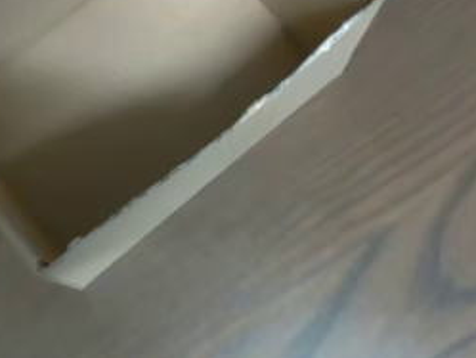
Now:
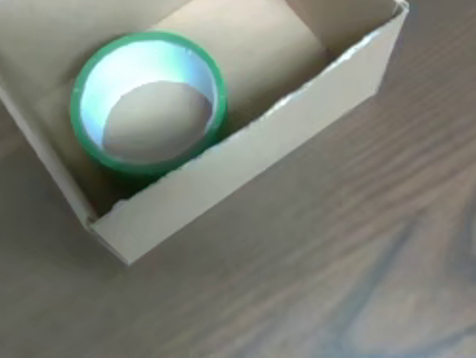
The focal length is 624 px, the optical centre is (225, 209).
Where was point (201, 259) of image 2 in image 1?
[146, 286]
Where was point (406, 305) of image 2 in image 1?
[370, 333]
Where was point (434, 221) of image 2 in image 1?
[400, 240]
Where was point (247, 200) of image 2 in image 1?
[197, 217]
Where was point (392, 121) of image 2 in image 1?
[356, 128]
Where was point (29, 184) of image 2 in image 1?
out of view
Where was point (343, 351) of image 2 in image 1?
out of view
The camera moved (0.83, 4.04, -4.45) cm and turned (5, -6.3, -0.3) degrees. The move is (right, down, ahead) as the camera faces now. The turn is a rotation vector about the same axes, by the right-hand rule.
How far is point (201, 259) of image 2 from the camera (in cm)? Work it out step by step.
Same point in image 1: (146, 286)
Lens distortion: small
Without the rotation = (146, 286) rotated by (-5, 6.3, 0.3) degrees = (214, 341)
Parallax in y = 341 - 259 = 82 px
Pixels from centre = 341 - 209 = 132 px
Depth = (focal length * move down - pixels from centre * move ahead) / parallax = (624 * 4.04 - 132 * (-4.45)) / 82 = (2520.96 - (-587.4)) / 82 = 3108.36 / 82 = 37.9 cm
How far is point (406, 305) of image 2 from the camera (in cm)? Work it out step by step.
Same point in image 1: (370, 333)
Lens distortion: small
Without the rotation = (370, 333) rotated by (-5, 6.3, 0.3) degrees = (448, 397)
Parallax in y = 397 - 305 = 92 px
Pixels from centre = 397 - 209 = 188 px
Depth = (focal length * move down - pixels from centre * move ahead) / parallax = (624 * 4.04 - 188 * (-4.45)) / 92 = (2520.96 - (-836.6)) / 92 = 3357.56 / 92 = 36.5 cm
